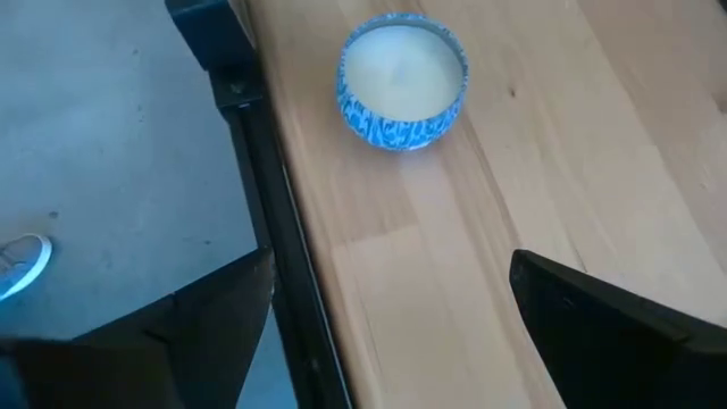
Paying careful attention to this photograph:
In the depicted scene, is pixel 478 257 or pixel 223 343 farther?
pixel 478 257

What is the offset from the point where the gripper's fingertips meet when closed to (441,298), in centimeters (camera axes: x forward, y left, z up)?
(6.8, -2.7, -2.7)

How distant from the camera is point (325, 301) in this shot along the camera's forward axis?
176 millimetres

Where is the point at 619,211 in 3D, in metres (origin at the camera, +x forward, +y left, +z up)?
(0.190, -0.134, -0.004)

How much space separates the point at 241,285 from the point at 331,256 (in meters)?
0.099

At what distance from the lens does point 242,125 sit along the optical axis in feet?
0.627

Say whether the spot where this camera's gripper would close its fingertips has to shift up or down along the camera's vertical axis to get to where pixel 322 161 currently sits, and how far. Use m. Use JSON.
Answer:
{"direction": "up", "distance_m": 0.040}

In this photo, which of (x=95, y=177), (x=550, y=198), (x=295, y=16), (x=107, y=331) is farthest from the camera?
(x=95, y=177)

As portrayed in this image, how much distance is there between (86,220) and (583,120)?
3.071ft

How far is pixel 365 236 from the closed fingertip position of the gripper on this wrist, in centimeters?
7.5

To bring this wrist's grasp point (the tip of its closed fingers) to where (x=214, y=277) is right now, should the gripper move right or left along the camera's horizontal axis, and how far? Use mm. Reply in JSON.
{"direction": "left", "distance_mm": 44}

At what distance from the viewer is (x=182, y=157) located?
2.747 ft

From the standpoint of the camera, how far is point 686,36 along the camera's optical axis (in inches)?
8.63

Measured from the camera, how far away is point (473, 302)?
0.177 meters

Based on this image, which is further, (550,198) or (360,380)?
(550,198)

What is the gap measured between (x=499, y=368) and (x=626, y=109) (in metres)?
0.159

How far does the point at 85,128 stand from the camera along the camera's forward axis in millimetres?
848

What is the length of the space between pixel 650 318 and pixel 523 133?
0.494ft

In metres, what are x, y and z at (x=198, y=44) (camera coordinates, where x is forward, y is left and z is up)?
(0.167, 0.075, 0.072)

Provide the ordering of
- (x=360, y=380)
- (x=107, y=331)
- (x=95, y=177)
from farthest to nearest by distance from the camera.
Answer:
(x=95, y=177), (x=360, y=380), (x=107, y=331)

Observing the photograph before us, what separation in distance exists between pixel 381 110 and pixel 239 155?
3.00 inches

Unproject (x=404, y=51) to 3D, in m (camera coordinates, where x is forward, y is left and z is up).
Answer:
(0.175, -0.020, 0.072)

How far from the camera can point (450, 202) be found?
0.620ft

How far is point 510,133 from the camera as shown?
19.9 centimetres

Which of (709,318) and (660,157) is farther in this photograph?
(660,157)

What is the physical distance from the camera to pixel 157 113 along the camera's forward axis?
0.863 metres

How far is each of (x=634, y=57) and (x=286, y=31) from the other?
0.667 feet
